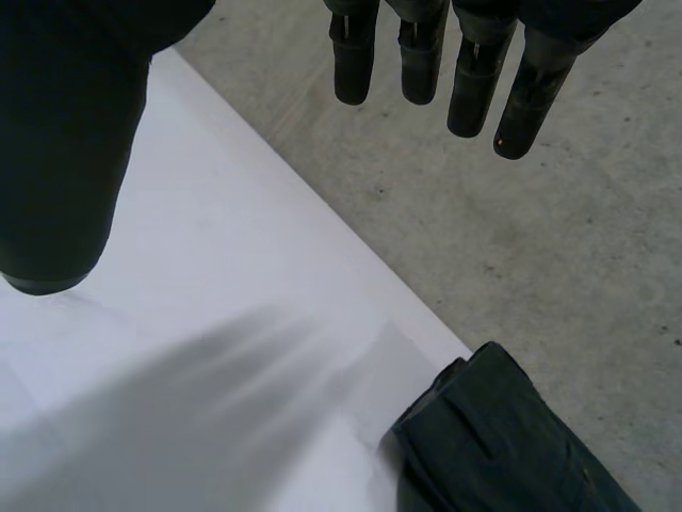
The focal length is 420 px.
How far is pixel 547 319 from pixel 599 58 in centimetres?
35.7

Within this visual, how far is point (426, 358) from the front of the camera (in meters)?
0.485

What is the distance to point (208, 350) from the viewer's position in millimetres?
254

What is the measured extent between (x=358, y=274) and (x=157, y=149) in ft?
0.905

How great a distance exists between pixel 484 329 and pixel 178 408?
519 millimetres

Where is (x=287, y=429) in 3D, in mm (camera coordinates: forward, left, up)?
(250, 30, -106)

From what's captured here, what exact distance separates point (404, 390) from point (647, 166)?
44.1 centimetres

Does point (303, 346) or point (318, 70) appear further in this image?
point (318, 70)

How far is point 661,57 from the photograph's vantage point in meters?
0.521

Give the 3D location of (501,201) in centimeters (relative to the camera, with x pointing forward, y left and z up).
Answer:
(60.5, -23.7, 7.4)

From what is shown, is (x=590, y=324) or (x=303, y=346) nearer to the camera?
(x=303, y=346)

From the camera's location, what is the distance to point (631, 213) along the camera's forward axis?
549mm

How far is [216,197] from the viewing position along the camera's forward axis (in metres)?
0.418

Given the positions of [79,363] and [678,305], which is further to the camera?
[678,305]

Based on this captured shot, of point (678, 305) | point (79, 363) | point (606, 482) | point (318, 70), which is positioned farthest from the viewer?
point (318, 70)

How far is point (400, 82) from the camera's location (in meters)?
0.641

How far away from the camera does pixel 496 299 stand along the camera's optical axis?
2.039ft

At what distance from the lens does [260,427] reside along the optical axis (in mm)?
237

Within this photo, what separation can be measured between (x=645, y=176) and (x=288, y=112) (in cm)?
53.0

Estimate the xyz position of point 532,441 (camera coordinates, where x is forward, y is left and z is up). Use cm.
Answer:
(30.9, -14.5, -14.0)

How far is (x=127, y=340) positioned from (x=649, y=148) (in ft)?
2.059

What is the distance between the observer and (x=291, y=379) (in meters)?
0.288

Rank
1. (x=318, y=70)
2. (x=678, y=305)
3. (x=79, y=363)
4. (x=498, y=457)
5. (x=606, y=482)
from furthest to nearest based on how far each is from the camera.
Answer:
(x=318, y=70) > (x=678, y=305) > (x=606, y=482) > (x=498, y=457) > (x=79, y=363)
